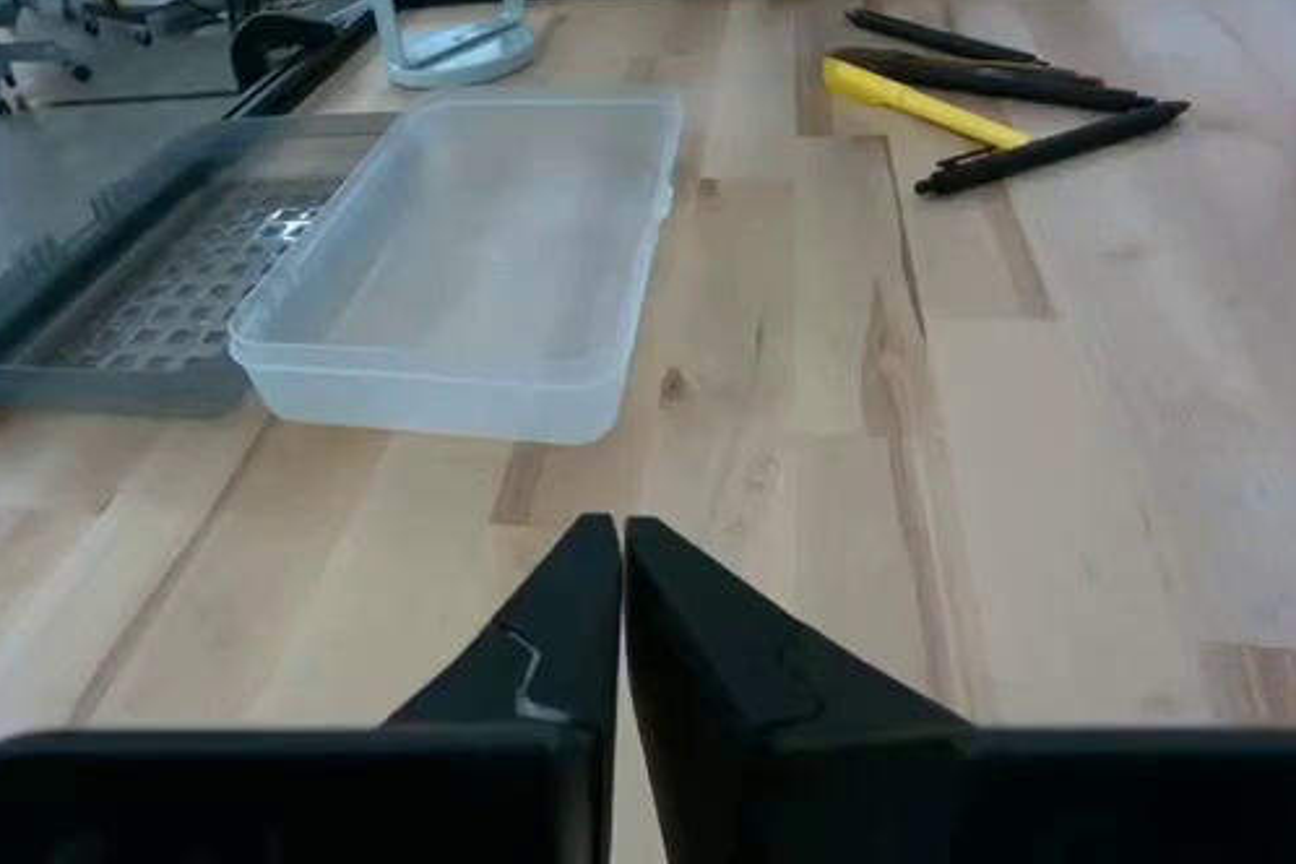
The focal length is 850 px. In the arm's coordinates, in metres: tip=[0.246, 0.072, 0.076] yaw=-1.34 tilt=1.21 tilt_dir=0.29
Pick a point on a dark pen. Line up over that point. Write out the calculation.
Dark pen: at (958, 175)
Where the gripper would land: (652, 810)
Gap right in the picture ≈ 0.125 m
Gap up in the picture ≈ 0.200 m
Picture right, in the arm's axes = (cos(yaw), sin(yaw)) = (cos(-1.34), sin(-1.34)) = (0.229, -0.973)
Picture up, in the arm's axes = (-sin(yaw), cos(yaw)) = (0.973, 0.229)
Move = gap right × picture right + gap up × picture up = 0.125 × (0.229, -0.973) + 0.200 × (0.973, 0.229) = (0.223, -0.076) m
Target = tip + move = (0.246, 0.072) + (0.223, -0.076) = (0.469, -0.004) m
Length of the move = √(0.223² + (-0.076)²) = 0.236 m
Lined up before the move (within 0.02 m)? 0.236 ≥ 0.02, so no
